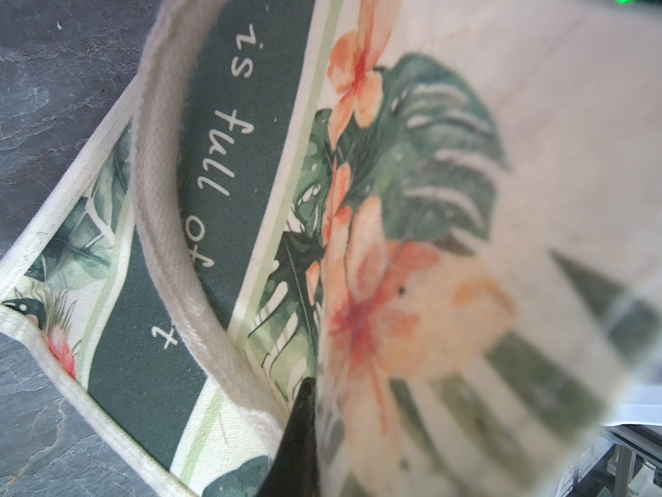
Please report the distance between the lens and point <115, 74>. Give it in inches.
8.5
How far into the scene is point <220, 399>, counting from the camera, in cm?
15.2
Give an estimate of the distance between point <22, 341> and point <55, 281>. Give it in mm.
54
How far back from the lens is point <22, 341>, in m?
0.206
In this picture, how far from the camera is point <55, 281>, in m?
0.198
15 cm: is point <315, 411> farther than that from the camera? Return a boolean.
False
